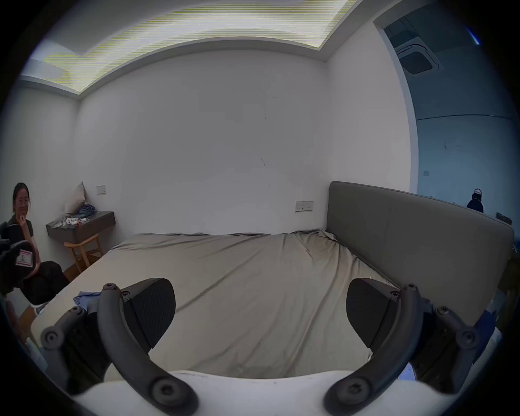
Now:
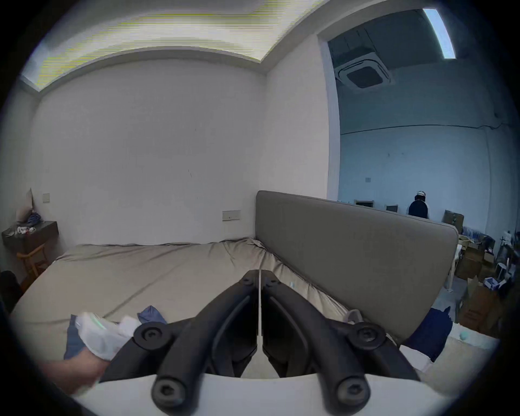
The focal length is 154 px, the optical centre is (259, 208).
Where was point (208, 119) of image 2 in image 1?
[277, 108]
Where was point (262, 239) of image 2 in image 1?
[334, 232]
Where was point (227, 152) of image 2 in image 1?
[300, 142]
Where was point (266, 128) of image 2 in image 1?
[335, 117]
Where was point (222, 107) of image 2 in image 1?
[290, 96]
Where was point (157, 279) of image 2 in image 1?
[233, 270]
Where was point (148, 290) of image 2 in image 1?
[224, 282]
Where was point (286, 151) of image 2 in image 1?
[362, 141]
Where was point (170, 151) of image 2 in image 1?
[241, 140]
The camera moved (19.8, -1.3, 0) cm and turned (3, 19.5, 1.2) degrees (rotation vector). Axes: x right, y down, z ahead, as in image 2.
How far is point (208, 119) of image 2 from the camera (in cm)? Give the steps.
Match in image 1: (277, 108)
Lens distortion: too large to triangulate
Depth by eye ≈ 120.8 cm
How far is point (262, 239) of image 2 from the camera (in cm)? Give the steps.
Match in image 1: (334, 232)
Lens distortion: too large to triangulate
Depth by eye ≈ 141.8 cm
